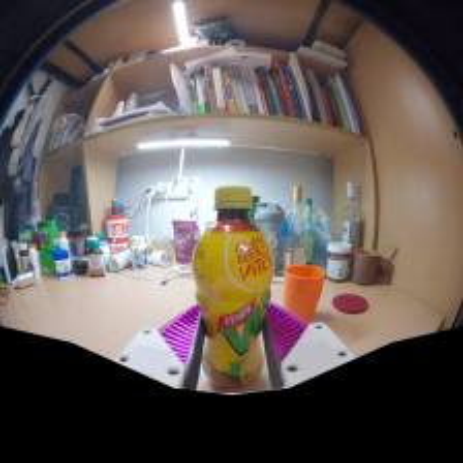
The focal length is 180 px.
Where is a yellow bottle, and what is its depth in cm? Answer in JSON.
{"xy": [232, 261], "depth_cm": 9.8}
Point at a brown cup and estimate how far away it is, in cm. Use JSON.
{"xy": [364, 263], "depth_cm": 39.9}
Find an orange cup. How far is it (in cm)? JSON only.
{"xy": [302, 286], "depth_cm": 26.2}
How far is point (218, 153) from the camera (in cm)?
79.1
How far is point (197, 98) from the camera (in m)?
0.457
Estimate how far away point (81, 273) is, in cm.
41.2
